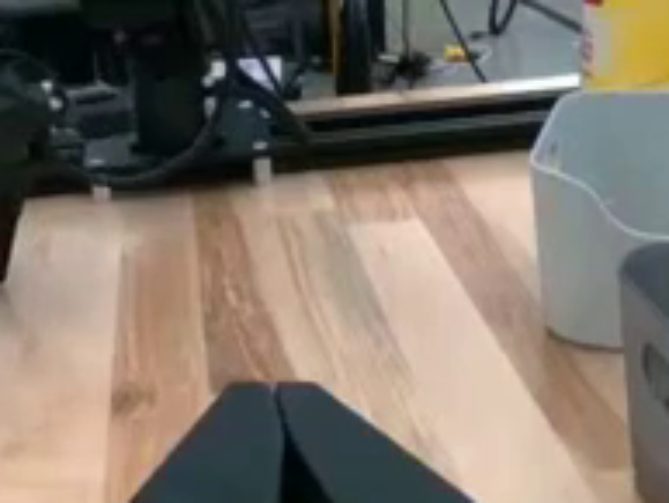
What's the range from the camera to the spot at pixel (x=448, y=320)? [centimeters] 55.2 centimeters
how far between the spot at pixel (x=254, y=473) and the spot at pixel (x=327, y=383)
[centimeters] 41.5 centimeters
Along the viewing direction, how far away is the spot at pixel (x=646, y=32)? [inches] 26.5 inches
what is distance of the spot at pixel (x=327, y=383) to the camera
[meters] 0.497 meters
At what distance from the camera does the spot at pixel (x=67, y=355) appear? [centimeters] 52.9 centimeters
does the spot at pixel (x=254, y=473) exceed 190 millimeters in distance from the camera no
